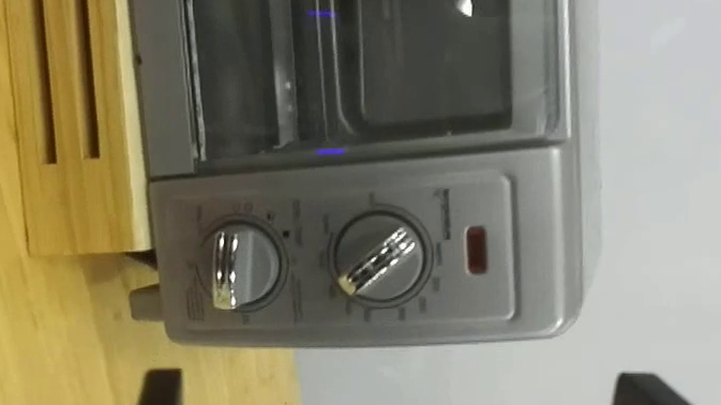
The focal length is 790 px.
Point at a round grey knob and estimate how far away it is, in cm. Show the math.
Position in the image: (243, 276)
Edge pixels: (242, 223), (247, 309)
Apparent size = √((247 − 242)² + (309 − 223)²) = 86 px
Actual size ≈ 3.8 cm
Depth = focal length × actual size ÷ apparent size = 790 × 3.8 ÷ 86 = 34.9 cm
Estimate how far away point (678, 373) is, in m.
0.768
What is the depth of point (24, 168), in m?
0.374
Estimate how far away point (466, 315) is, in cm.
32.7
